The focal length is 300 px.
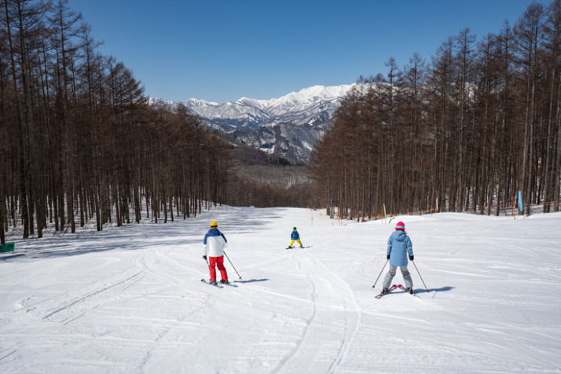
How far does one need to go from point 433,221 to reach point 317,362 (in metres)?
19.6

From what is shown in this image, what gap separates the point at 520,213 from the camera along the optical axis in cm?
2155

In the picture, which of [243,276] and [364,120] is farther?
[364,120]

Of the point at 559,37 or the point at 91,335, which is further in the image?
the point at 559,37

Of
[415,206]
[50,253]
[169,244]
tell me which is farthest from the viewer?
[415,206]

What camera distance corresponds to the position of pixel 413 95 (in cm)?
2586

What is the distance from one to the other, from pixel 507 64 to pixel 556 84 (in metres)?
3.34

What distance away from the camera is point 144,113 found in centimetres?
2661

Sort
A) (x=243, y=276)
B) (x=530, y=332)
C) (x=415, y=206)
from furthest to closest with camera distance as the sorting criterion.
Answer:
(x=415, y=206)
(x=243, y=276)
(x=530, y=332)

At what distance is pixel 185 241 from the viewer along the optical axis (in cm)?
1772

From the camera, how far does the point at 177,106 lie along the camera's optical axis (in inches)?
1390

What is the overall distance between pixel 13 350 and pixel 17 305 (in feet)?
9.18

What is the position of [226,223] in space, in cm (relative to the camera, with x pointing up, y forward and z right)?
(-375, 3030, -552)

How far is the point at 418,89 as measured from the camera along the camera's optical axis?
26.0 meters

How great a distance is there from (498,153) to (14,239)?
36.8 meters

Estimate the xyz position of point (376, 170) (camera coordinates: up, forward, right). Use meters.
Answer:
(1.74, 31.84, 10.38)

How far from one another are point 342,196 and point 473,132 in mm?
16817

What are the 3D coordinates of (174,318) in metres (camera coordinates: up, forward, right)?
(-2.78, 6.23, -2.23)

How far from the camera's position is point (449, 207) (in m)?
26.8

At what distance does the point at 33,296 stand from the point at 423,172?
30.3m

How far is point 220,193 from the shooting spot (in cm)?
6169

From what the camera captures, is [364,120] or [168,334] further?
[364,120]

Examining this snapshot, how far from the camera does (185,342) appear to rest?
16.9 feet
